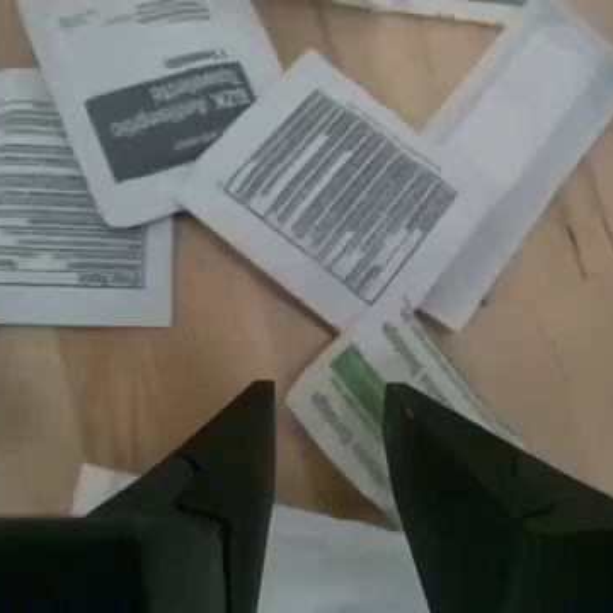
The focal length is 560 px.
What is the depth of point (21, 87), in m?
0.119
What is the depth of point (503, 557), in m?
0.063
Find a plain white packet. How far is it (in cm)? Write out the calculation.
Pixel: (525, 116)
Edges: (436, 114), (551, 198)
Apparent span = sqrt((551 - 436)^2 + (198 - 114)^2) = 142 px
Actual span ≈ 3.3 cm
Distance from the camera = focal length * actual span / apparent span = 560 * 3.3 / 142 = 13.0 cm
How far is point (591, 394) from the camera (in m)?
0.123
